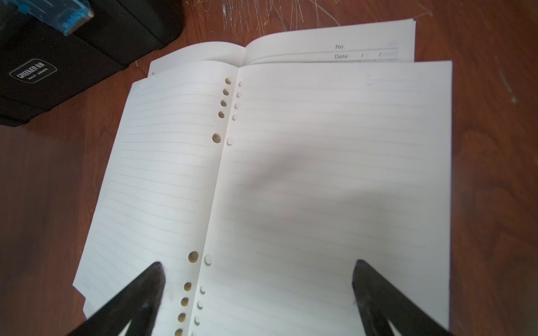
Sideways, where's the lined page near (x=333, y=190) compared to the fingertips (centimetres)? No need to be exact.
Just about 5 centimetres to the right.

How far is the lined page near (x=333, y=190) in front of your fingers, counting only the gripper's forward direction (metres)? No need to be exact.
Roughly 0.05 metres ahead of the tips.

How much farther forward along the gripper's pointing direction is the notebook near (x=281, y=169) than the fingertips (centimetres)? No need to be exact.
6 centimetres.

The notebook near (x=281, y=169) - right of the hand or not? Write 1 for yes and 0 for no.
1

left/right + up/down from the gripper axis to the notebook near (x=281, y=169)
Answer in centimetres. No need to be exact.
The gripper should go 1 centimetre to the right and 2 centimetres up.

